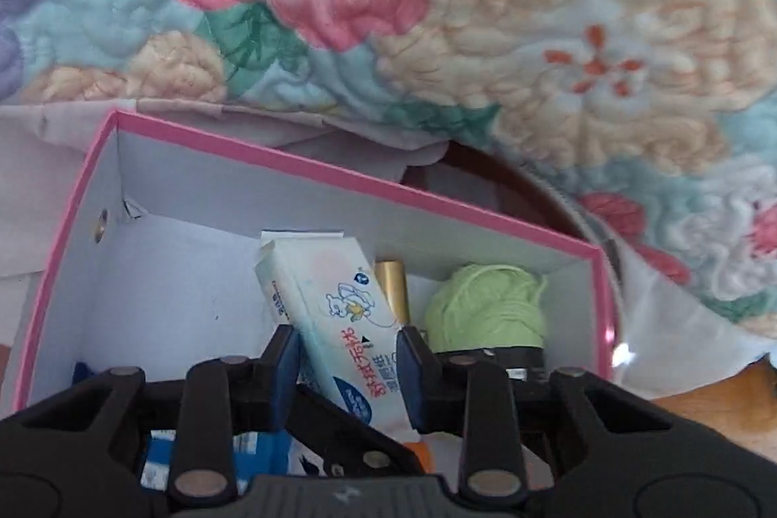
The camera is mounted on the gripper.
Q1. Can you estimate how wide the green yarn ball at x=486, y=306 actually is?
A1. roughly 6.8 cm

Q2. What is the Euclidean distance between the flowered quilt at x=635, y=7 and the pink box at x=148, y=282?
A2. roughly 27.9 cm

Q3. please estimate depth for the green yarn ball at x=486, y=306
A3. roughly 27.7 cm

